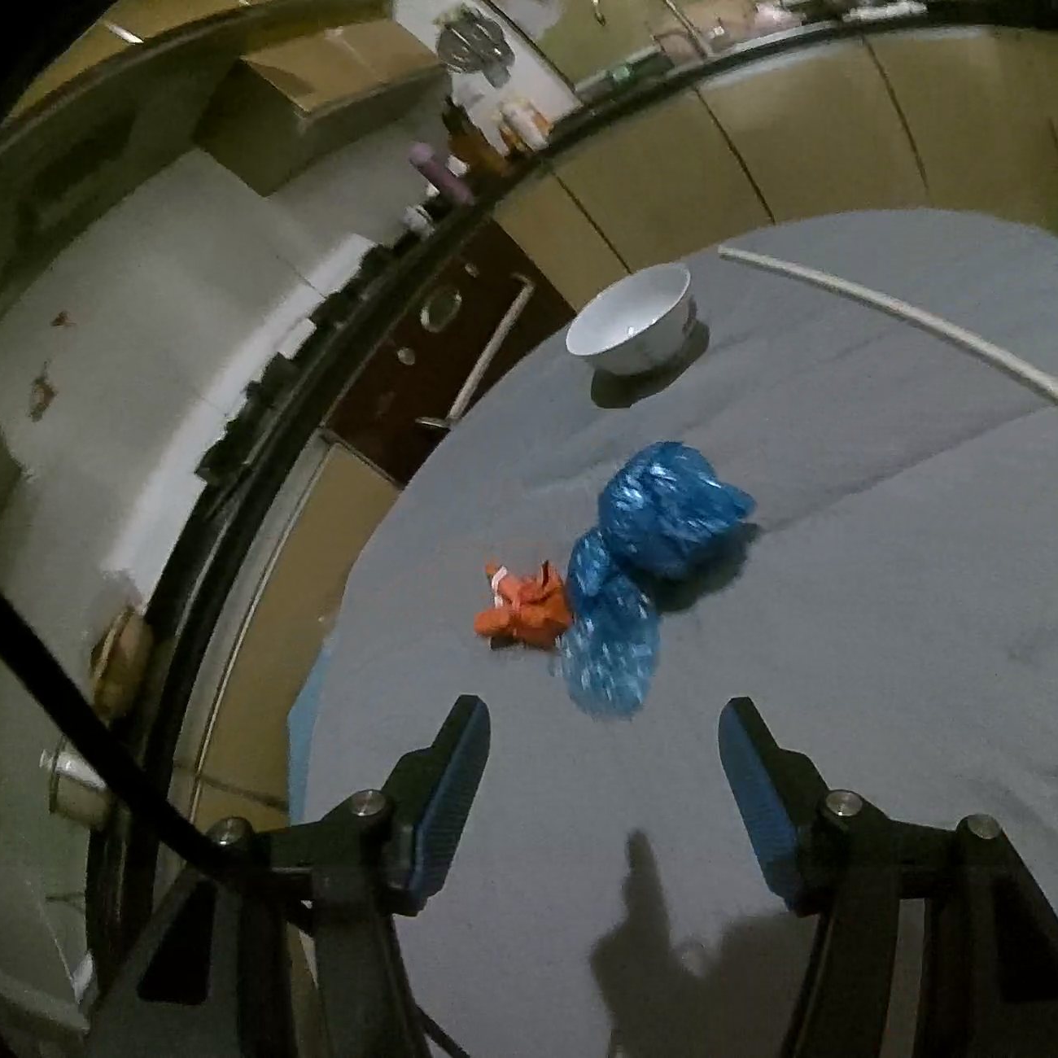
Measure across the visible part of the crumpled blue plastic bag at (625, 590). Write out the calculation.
Real span ≈ 14.6 cm
Edge pixels: (568, 691), (702, 456)
Span in pixels = √((702 − 568)² + (691 − 456)²) = 271 px
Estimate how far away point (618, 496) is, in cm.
24.0
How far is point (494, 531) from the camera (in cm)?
40.9
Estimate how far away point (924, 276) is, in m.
0.269
